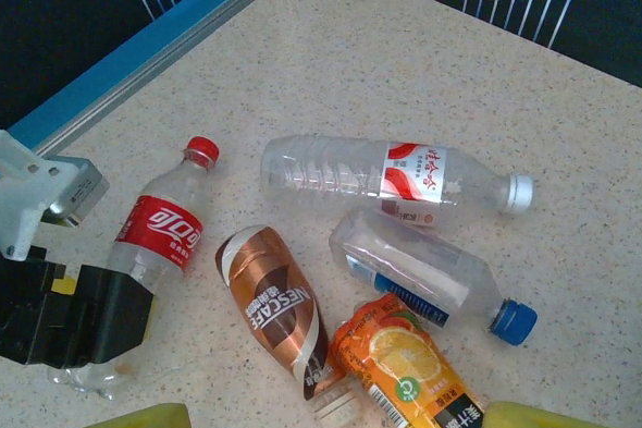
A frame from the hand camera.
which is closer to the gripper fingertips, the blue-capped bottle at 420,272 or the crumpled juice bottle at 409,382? crumpled juice bottle
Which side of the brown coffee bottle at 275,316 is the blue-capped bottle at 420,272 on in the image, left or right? right
